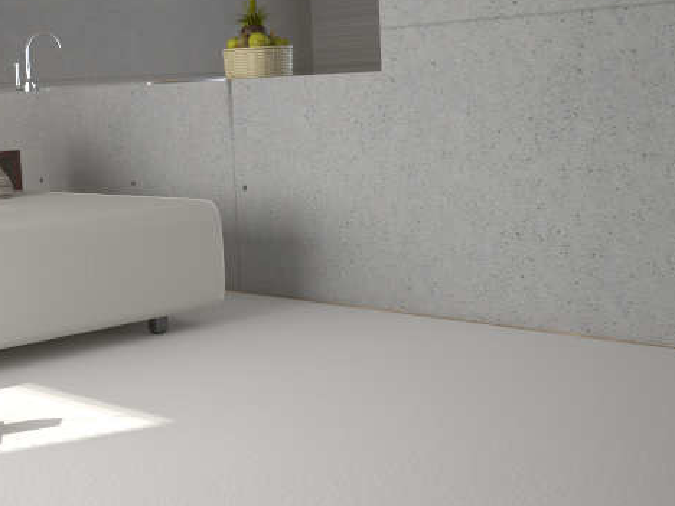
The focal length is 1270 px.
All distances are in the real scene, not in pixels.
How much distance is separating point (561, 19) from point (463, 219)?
0.89m

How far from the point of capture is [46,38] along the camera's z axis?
9171 mm

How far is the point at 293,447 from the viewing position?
3487 millimetres

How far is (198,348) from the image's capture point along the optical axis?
4.83 meters

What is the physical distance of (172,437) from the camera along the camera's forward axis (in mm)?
3614

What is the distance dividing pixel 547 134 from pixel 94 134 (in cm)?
284

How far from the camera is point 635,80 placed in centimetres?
457

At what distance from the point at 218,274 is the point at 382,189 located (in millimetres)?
791

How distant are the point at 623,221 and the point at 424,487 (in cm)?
187

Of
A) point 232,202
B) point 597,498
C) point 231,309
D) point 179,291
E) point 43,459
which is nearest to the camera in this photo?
point 597,498

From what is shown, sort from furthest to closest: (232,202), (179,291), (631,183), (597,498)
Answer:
(232,202) > (179,291) > (631,183) > (597,498)

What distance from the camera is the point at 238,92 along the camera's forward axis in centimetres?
595

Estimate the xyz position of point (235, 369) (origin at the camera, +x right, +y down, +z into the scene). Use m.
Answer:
(-0.36, 0.41, 4.45)

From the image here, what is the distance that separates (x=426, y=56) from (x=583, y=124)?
2.50 feet

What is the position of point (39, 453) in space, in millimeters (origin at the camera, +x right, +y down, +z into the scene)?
(-825, 557, 3484)

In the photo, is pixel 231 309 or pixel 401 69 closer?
pixel 401 69

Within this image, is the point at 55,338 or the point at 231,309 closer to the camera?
the point at 55,338

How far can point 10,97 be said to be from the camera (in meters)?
7.27

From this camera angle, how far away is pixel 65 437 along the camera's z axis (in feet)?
11.9

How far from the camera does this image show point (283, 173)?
229 inches

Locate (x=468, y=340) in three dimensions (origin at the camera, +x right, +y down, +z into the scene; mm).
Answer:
(476, 324, 4814)

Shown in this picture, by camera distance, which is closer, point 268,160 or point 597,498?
point 597,498

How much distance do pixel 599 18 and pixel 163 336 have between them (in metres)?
2.04
